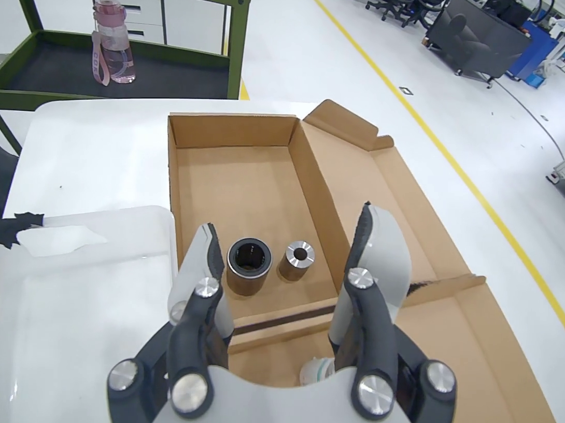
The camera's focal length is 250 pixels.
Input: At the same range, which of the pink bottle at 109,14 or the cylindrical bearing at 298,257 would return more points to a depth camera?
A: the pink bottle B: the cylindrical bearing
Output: A
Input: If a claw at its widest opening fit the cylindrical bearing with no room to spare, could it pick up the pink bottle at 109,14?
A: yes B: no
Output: B
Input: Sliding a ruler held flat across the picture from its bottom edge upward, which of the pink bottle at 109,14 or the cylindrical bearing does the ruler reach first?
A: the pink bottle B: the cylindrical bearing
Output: B
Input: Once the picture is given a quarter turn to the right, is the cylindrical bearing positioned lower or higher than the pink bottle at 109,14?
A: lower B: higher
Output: A
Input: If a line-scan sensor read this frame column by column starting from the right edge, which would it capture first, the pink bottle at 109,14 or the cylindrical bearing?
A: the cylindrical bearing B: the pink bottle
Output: A
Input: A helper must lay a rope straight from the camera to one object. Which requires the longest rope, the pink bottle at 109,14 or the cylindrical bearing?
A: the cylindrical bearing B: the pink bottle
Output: B
